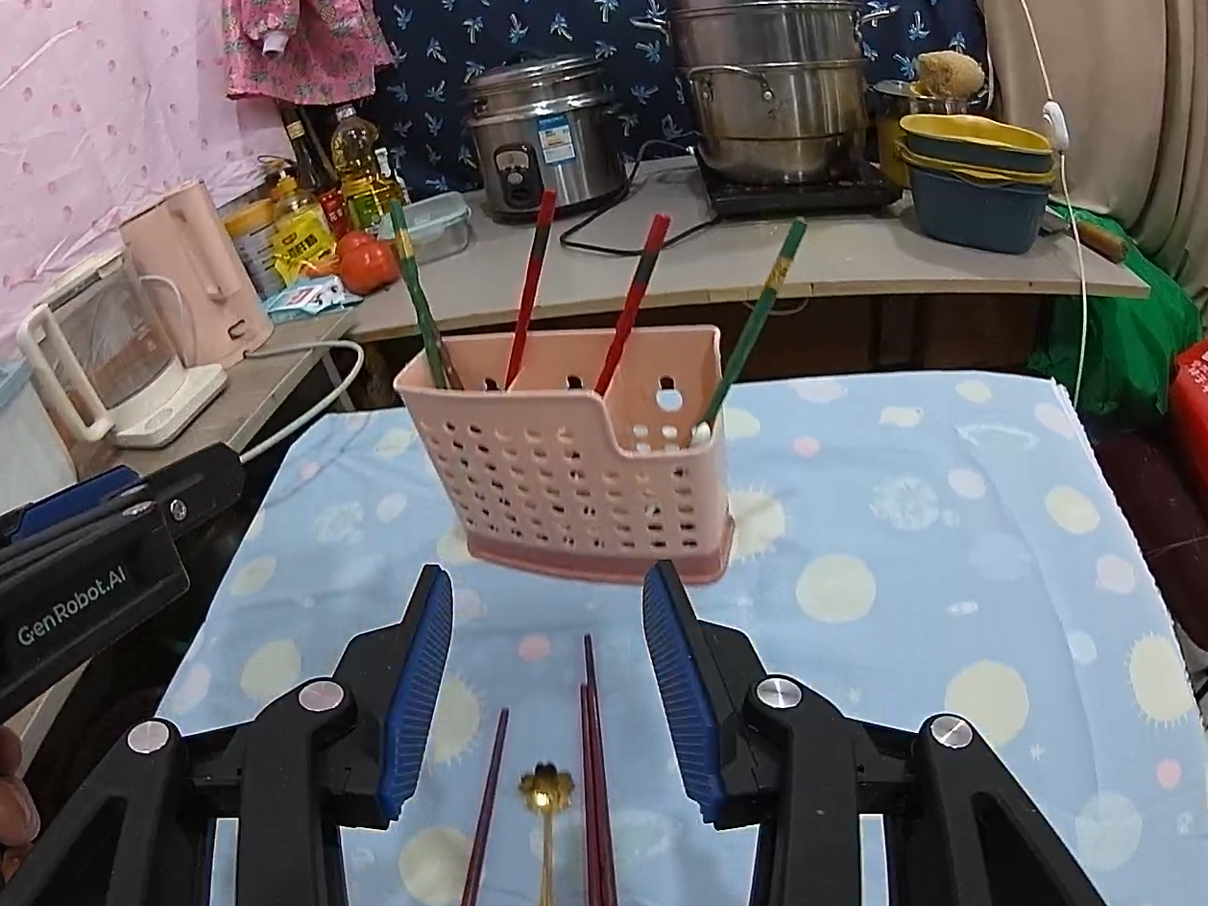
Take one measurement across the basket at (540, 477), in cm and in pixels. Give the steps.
Actual span ≈ 16.1 cm
Edge pixels: (559, 331), (568, 577)
Apparent span = sqrt((568 - 559)^2 + (577 - 331)^2) = 246 px
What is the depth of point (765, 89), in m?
0.635
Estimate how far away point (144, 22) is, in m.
0.698
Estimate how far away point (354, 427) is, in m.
0.611
